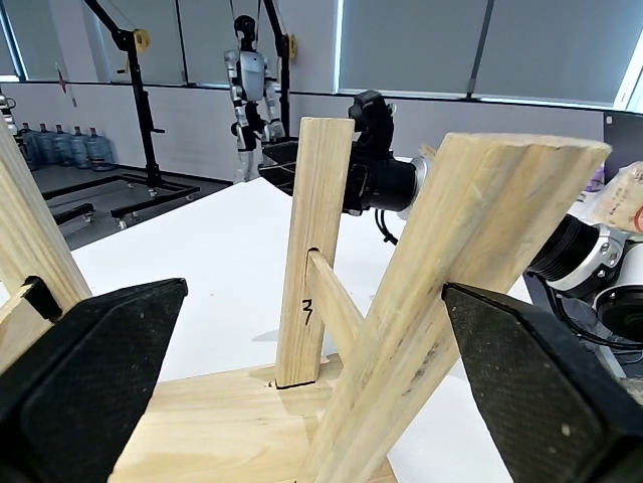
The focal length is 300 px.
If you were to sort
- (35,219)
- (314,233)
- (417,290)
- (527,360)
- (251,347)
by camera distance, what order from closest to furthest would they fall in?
(527,360)
(417,290)
(35,219)
(314,233)
(251,347)

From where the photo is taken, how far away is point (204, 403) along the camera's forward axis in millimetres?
266

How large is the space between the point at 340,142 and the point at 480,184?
0.452 feet

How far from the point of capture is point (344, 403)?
14.8cm

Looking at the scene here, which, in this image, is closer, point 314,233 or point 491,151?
point 491,151

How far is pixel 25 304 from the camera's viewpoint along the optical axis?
15.4 centimetres

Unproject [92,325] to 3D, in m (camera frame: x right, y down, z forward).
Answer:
(-0.046, 0.012, 0.062)

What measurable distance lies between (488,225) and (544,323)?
0.04 meters

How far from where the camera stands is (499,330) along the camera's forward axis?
7.1 cm

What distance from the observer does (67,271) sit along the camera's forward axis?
17.1 cm

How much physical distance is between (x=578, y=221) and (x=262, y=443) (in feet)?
1.10

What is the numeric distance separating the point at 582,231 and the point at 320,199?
24.4 cm

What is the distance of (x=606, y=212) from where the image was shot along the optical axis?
0.70 m

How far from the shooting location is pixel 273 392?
0.914 ft

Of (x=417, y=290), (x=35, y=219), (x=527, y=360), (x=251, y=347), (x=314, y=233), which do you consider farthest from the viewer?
(x=251, y=347)

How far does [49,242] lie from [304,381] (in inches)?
8.57

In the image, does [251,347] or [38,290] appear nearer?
[38,290]

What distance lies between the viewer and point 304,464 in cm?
20.5

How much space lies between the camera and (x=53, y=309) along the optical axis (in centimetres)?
17.0

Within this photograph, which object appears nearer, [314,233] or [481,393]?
[481,393]

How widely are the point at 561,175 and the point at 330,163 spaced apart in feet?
0.46

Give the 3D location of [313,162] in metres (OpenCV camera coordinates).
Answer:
(-0.005, -0.068, 0.204)

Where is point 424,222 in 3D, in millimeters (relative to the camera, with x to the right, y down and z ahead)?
(32, -13, 94)
